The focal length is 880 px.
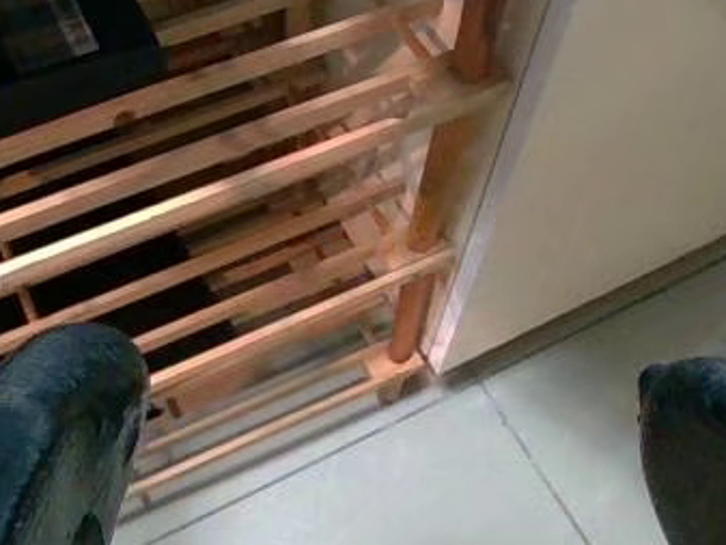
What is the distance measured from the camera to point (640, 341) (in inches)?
35.52

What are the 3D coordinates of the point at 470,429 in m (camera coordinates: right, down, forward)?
(0.104, 0.154, 0.850)

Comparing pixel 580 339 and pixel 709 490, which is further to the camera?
pixel 580 339

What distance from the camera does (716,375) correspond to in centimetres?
8.9

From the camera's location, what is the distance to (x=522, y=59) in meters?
0.493

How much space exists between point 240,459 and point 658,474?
754 millimetres

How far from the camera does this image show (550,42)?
47.2 cm

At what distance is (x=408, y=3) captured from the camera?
50.1cm

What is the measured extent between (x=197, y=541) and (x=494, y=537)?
275 millimetres

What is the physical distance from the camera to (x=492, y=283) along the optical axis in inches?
28.49

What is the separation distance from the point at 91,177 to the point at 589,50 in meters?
0.288

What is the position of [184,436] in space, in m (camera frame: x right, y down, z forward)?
(-0.171, 0.157, 0.821)

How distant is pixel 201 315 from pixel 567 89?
29.4 centimetres

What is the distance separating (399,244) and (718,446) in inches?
23.34

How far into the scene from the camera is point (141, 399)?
0.100 meters

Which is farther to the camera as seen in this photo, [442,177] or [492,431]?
[492,431]

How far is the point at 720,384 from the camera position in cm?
8.8

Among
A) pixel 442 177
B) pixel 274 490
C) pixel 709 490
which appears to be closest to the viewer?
pixel 709 490

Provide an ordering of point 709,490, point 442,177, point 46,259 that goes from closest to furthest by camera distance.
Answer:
point 709,490 < point 46,259 < point 442,177

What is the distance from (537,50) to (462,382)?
45.2 cm

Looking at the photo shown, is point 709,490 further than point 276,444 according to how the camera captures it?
No

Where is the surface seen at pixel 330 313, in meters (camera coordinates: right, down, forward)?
(-0.026, 0.032, 0.679)

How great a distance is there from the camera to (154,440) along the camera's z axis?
0.816 meters
